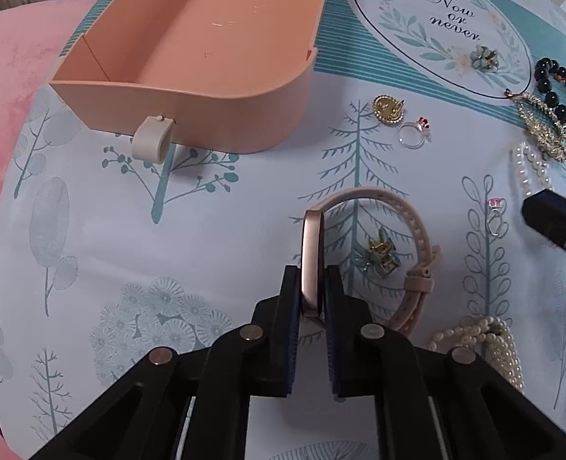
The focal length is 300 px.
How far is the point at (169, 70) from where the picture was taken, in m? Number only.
0.158

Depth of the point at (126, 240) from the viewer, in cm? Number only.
14.1

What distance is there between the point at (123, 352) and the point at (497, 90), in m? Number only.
0.310

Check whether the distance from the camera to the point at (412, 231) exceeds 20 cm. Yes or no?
No

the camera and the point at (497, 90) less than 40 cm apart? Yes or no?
Yes

